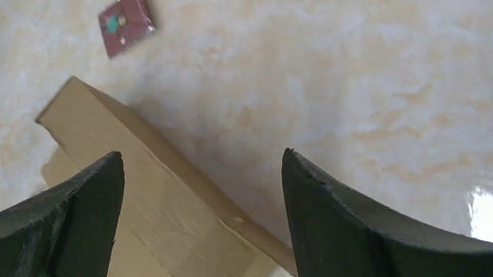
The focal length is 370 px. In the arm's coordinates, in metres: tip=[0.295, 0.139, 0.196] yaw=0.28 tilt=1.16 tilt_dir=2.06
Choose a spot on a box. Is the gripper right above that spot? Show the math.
Box: pixel (186, 245)
Going straight down, the gripper lands at: (299, 179)
Error right in the image ≈ -0.055 m
Error up in the image ≈ -0.046 m
Image right, in the arm's axes = (cos(yaw), sin(yaw)) = (cos(0.28), sin(0.28)) = (0.961, 0.276)
Image up, in the arm's axes = (-sin(yaw), cos(yaw)) = (-0.276, 0.961)
Move = error right × image right + error up × image up = -0.055 × (0.961, 0.276) + (-0.046) × (-0.276, 0.961) = (-0.040, -0.059) m
New position = tip + move = (0.295, 0.139) + (-0.040, -0.059) = (0.255, 0.080) m
Length of the move = √((-0.040)² + (-0.059)²) = 0.071 m
Lined up (within 0.02 m)? 0.071 ≥ 0.02, so no
